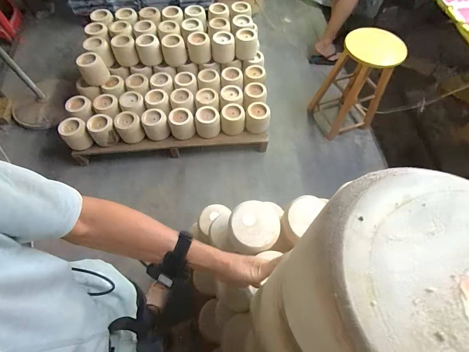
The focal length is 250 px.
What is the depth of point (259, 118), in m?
1.379
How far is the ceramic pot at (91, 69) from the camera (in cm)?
142.9
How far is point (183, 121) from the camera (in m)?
1.337
